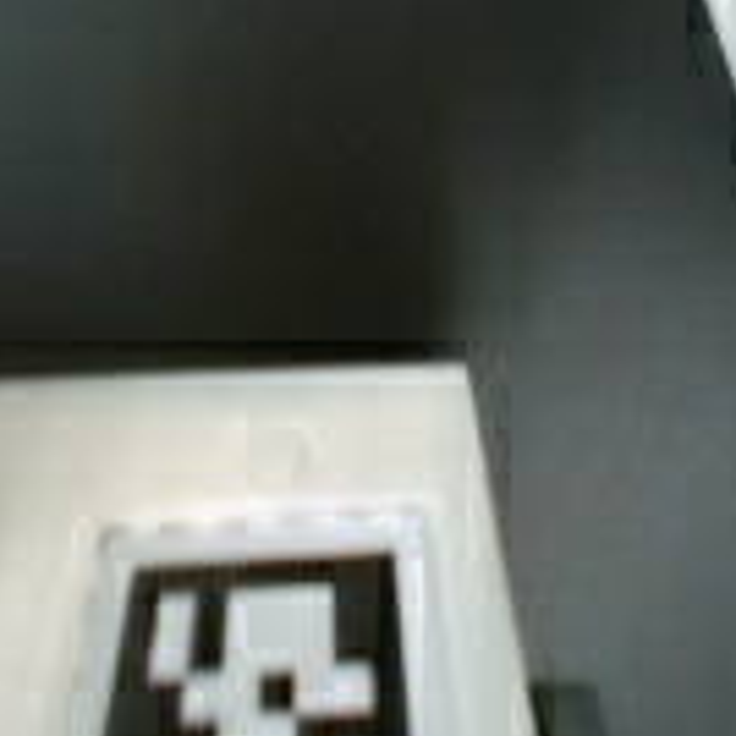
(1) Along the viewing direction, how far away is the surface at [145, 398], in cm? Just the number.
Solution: 8.7
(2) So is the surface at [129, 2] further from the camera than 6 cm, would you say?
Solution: Yes.
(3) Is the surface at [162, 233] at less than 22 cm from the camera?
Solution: Yes.
